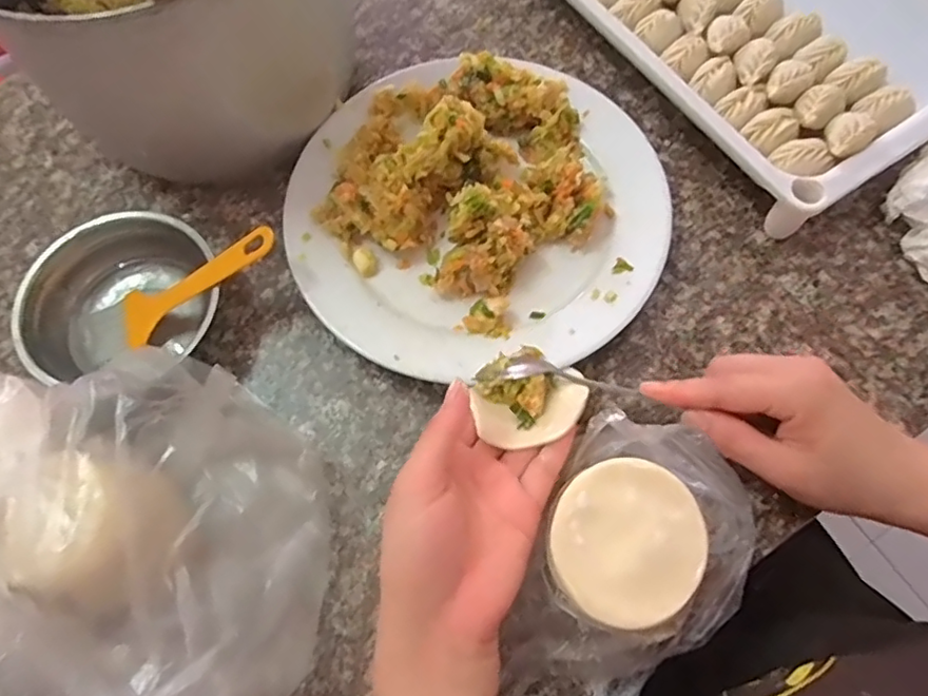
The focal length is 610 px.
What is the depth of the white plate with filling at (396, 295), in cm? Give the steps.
Edge pixels: (282, 218), (671, 218)
Real span ≈ 25.3 cm
Apparent span = 671 - 282 = 389 px
Depth = focal length · real span / apparent span = 610 · 25.3 / 389 = 39.7 cm
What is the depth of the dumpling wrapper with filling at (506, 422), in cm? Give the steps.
Edge pixels: (469, 405), (589, 394)
Real span ≈ 6.7 cm
Apparent span = √((589 - 469)² + (405 - 394)²) = 121 px
Depth = focal length · real span / apparent span = 610 · 6.7 / 121 = 33.8 cm
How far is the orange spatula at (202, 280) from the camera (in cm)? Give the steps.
Edge pixels: (125, 337), (270, 226)
Real span ≈ 11.2 cm
Apparent span = √((270 - 125)² + (337 - 226)²) = 183 px
Depth = focal length · real span / apparent span = 610 · 11.2 / 183 = 37.3 cm
